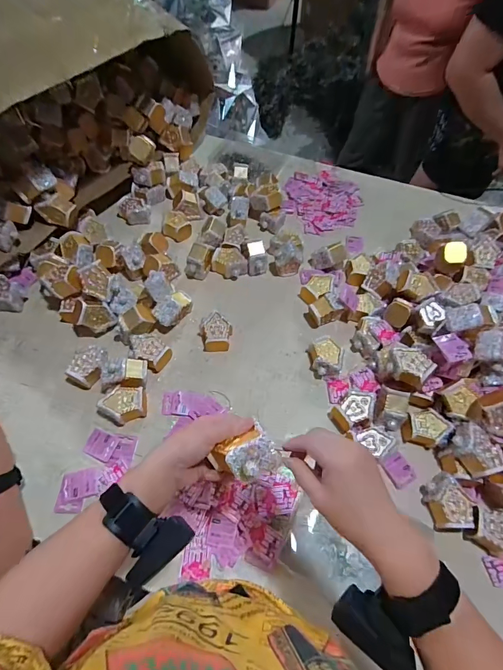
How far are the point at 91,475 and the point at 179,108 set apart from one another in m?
0.96

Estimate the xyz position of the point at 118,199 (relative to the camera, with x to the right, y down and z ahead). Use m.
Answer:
(-0.360, -0.368, 0.937)

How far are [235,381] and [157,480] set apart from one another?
1.195 feet

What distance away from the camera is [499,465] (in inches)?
22.51

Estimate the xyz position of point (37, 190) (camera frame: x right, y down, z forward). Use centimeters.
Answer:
(-47.4, -31.9, 76.3)

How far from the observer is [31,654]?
0.25 m

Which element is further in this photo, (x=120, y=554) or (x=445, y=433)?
(x=445, y=433)

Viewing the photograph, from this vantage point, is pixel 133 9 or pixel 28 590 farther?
pixel 133 9

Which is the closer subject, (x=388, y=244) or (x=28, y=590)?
(x=28, y=590)

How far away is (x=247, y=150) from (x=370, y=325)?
762mm

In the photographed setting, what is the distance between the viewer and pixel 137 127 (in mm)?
918

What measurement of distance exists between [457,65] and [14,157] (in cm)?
113.2

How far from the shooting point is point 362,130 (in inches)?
62.81

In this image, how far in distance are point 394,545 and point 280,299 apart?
1.969 ft

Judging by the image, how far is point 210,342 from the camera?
2.394 feet

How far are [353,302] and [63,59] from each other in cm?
72.7

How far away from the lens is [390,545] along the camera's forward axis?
11.70 inches

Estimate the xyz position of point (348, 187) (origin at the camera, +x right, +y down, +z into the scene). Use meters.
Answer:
(0.294, -0.446, 1.044)

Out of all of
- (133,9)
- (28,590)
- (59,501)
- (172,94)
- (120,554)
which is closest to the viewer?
(28,590)

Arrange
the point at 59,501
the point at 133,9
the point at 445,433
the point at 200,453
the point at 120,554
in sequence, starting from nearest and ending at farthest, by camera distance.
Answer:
the point at 120,554 < the point at 200,453 < the point at 59,501 < the point at 445,433 < the point at 133,9

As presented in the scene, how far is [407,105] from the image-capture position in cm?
138.2

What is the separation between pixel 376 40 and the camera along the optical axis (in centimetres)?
146.1

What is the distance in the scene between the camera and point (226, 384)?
0.72 m
